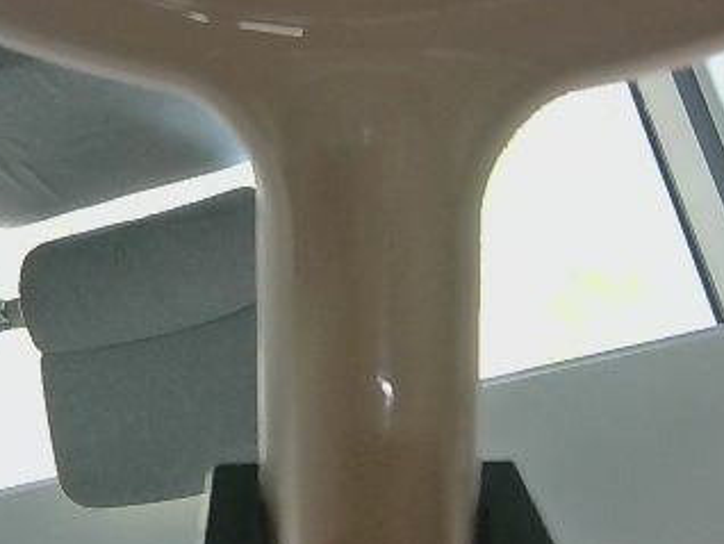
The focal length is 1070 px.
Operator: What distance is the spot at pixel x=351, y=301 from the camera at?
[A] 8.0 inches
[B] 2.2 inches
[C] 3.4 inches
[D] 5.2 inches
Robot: [D] 5.2 inches
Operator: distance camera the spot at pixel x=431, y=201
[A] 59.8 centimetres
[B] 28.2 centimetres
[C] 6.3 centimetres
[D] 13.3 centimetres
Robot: [D] 13.3 centimetres
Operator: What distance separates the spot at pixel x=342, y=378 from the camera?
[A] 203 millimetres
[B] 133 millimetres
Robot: [B] 133 millimetres
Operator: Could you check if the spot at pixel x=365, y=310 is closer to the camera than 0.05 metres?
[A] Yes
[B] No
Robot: [B] No
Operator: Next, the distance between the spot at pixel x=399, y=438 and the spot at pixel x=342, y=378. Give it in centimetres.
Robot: 1.0 centimetres.
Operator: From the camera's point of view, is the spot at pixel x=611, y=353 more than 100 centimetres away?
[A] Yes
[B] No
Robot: [A] Yes
